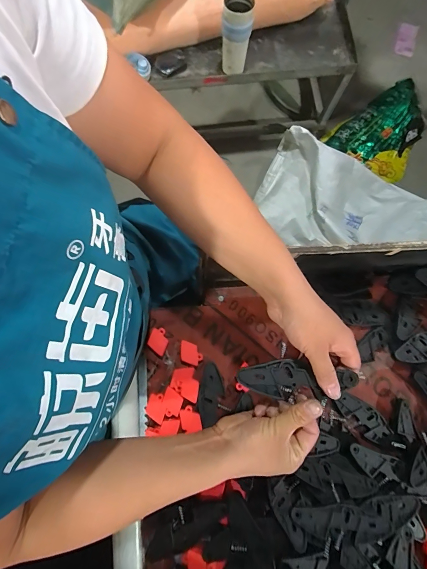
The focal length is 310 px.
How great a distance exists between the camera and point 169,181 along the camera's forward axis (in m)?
0.320

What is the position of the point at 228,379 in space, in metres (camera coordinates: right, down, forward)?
(0.023, 0.149, 0.489)

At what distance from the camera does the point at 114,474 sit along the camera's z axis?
314 millimetres

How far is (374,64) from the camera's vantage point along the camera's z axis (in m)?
1.480

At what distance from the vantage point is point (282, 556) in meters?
0.416

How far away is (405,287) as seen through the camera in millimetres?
506

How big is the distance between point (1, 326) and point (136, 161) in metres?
0.202

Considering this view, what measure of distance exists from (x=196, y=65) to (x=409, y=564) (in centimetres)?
128.5

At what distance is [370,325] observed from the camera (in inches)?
19.87

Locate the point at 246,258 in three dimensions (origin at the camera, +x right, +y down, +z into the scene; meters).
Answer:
(0.034, -0.027, 0.319)

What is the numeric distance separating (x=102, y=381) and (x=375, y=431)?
0.433 meters

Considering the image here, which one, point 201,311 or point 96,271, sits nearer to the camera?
point 96,271

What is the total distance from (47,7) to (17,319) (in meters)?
0.182

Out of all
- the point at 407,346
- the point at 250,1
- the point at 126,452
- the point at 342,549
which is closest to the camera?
the point at 126,452

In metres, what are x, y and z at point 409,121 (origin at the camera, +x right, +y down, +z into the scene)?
(0.792, -0.661, 1.267)

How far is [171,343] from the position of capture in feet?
1.635

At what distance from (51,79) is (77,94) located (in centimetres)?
2.0

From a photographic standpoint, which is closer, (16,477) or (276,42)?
(16,477)

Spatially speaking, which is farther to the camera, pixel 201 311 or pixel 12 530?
pixel 201 311

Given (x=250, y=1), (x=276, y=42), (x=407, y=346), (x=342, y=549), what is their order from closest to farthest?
1. (x=342, y=549)
2. (x=407, y=346)
3. (x=250, y=1)
4. (x=276, y=42)

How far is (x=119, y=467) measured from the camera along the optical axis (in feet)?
1.053

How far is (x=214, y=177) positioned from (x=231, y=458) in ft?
0.928

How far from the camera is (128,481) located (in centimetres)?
31.0
